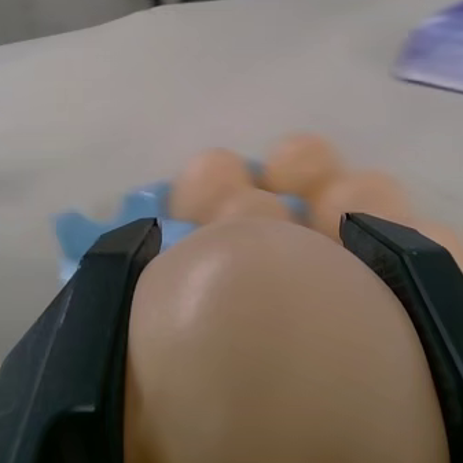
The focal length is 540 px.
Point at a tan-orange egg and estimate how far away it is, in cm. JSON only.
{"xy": [215, 173], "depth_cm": 25.5}
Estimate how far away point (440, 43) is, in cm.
46.1
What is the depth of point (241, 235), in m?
0.074
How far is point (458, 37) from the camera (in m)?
0.451
